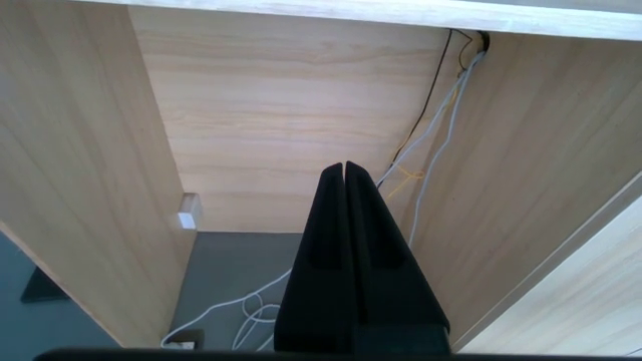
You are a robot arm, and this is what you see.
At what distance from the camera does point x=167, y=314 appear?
948mm.
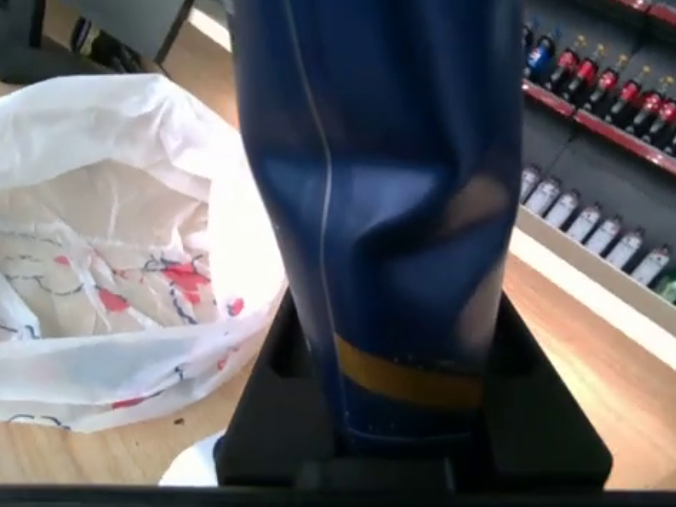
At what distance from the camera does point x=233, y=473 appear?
66mm.
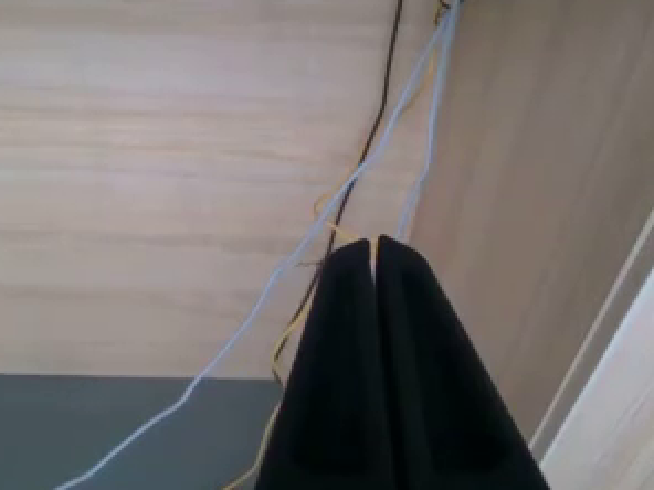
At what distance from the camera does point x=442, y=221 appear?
793mm.
